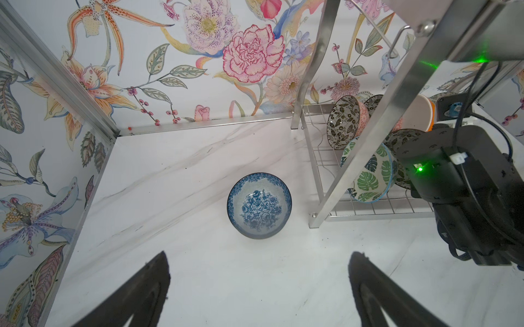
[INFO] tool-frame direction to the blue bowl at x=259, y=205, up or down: down
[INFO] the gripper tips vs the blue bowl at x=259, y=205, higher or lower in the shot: lower
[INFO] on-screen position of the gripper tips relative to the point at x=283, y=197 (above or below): below
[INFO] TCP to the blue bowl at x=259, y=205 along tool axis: 23.4 cm
